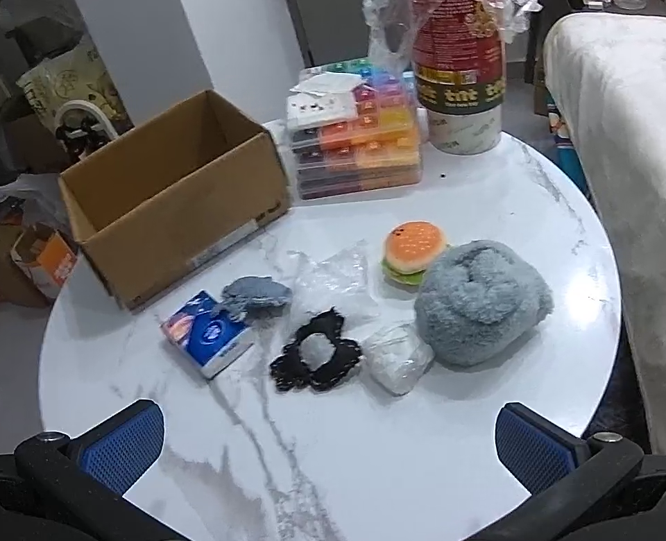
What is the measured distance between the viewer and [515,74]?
76.55 inches

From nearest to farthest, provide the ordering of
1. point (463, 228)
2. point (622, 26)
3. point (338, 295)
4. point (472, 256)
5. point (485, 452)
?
point (485, 452) < point (472, 256) < point (338, 295) < point (463, 228) < point (622, 26)

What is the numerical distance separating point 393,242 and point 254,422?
0.184 metres

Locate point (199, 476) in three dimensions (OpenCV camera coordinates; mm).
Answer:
(-99, 153, 355)

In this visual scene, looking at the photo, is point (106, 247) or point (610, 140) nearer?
point (106, 247)

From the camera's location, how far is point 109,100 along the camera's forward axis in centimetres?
118.0

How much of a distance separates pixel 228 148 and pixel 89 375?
12.49 inches

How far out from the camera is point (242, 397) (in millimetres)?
396

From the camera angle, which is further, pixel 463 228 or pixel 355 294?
pixel 463 228

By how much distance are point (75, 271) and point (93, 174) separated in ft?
0.382

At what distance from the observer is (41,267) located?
4.526ft

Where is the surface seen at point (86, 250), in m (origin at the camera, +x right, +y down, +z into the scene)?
(-0.219, -0.018, 0.423)

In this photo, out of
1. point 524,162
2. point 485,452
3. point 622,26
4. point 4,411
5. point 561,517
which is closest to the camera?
point 561,517

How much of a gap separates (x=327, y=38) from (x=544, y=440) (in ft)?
6.943

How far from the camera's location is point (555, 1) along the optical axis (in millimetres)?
1447

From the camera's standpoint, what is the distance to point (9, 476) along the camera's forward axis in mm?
73

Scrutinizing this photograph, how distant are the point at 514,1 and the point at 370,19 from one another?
0.148m

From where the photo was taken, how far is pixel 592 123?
1.101m

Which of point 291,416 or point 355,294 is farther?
point 355,294

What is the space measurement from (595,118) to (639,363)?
583 millimetres

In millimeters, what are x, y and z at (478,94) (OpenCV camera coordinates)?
(147, -178, 488)

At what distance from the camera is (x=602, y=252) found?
0.416 meters

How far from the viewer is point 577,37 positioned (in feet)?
3.908
